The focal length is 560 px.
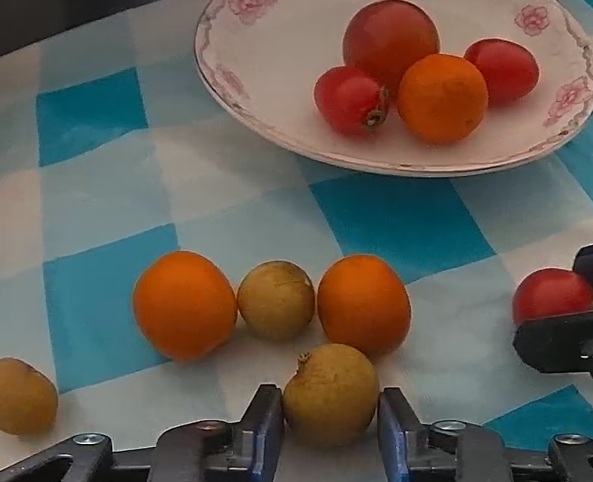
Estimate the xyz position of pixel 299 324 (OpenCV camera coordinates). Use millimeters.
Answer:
(1, 25, 166)

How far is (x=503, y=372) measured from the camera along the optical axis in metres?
0.168

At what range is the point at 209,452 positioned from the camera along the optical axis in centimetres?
10.3

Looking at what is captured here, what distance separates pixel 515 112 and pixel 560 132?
3.8cm

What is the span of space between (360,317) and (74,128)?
167 mm

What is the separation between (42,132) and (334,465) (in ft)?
0.651

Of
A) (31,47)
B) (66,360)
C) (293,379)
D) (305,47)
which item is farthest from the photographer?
(31,47)

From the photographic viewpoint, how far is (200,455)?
93 millimetres

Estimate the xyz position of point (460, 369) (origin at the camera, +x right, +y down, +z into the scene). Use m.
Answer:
(0.052, 0.041, 0.170)

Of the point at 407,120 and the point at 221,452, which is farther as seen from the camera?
the point at 407,120

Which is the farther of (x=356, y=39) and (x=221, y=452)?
(x=356, y=39)

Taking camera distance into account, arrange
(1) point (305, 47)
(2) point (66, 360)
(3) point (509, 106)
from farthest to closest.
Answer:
(1) point (305, 47) → (3) point (509, 106) → (2) point (66, 360)

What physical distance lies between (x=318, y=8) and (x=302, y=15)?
0.010m

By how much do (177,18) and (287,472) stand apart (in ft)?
0.793

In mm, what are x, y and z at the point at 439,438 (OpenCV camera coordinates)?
(29, 40, 106)

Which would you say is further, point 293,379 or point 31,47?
point 31,47

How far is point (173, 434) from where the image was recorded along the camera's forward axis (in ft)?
0.328

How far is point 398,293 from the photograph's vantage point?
16.1cm

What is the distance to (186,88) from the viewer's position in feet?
0.833

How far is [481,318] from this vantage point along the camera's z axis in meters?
0.180

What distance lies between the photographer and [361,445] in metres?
0.157

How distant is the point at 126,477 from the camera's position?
3.69 inches

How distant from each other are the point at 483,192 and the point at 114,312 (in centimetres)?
14.7
